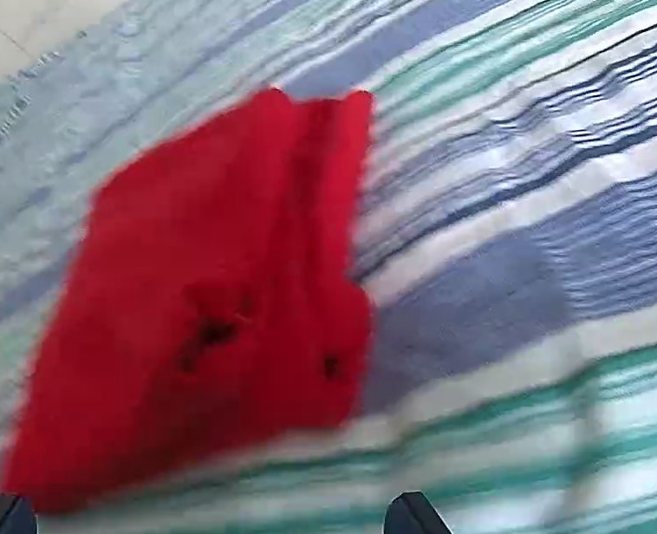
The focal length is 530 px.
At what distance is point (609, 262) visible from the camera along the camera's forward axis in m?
0.16

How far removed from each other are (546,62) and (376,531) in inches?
8.42

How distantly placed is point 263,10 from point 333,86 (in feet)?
0.84

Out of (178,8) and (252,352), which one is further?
(178,8)

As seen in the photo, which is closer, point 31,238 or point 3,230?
point 31,238

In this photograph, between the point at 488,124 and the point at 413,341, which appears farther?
the point at 488,124

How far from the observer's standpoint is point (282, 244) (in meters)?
0.24

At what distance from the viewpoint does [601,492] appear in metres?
0.12

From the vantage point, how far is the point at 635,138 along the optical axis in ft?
0.59

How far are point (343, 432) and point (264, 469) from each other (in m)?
0.03

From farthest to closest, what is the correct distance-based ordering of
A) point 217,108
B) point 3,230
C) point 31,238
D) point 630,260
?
point 3,230 → point 31,238 → point 217,108 → point 630,260

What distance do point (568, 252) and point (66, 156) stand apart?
2.044 feet

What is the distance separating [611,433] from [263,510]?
115 mm

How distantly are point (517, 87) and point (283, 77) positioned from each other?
0.19m

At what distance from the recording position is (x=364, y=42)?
1.098ft

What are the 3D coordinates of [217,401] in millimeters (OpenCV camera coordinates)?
(-44, 53, 205)

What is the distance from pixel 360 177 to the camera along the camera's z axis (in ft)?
0.82

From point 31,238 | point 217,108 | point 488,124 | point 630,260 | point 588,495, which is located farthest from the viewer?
point 31,238

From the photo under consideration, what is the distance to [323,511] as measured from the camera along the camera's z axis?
0.514 ft

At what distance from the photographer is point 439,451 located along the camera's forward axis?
0.15m

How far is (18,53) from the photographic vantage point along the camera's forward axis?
2.00 metres

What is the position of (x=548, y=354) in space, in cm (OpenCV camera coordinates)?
(6.7, 2.4, 15.1)

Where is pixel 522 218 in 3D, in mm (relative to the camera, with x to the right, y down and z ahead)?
(72, -19, 188)
